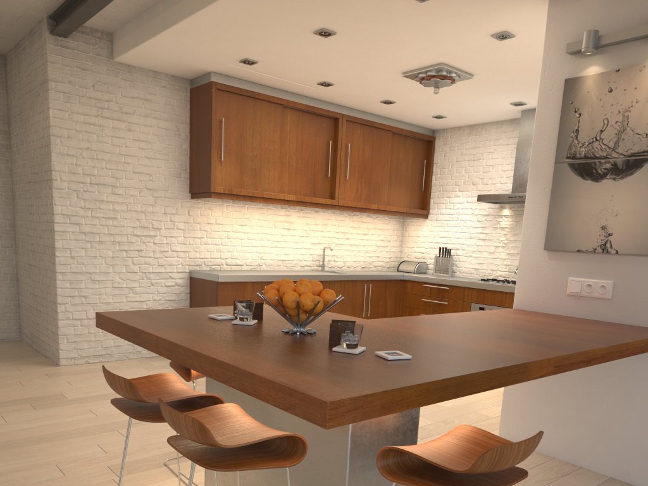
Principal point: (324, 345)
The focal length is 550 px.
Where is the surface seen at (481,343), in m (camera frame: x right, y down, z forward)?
(0.65, -0.01, 2.28)

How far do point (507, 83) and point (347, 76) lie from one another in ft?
4.87

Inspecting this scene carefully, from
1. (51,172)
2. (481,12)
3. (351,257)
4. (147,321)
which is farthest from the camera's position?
(351,257)

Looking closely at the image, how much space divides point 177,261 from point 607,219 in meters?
4.11

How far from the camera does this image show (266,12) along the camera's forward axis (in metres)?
3.78

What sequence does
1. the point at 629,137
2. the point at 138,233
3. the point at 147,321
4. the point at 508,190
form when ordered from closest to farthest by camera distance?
the point at 147,321 → the point at 629,137 → the point at 138,233 → the point at 508,190

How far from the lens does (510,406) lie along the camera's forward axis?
3.77m

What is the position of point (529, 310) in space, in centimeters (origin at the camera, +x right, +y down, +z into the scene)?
(134, -23, 361)

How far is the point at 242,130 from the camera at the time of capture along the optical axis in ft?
18.2

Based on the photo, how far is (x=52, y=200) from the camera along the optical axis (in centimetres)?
494

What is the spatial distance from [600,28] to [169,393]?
310 cm

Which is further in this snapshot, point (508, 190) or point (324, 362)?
point (508, 190)

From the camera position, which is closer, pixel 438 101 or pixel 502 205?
pixel 438 101

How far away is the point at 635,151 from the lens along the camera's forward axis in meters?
3.03

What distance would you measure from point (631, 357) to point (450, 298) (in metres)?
3.58

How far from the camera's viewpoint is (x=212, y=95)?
523cm

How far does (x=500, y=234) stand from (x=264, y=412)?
532 centimetres

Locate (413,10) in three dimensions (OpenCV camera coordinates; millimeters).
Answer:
(588, -2201, 3620)

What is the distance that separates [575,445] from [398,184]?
4639 millimetres

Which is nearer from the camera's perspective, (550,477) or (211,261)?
(550,477)

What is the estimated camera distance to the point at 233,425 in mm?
1918

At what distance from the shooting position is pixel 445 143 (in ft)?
23.8

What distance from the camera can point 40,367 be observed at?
514cm
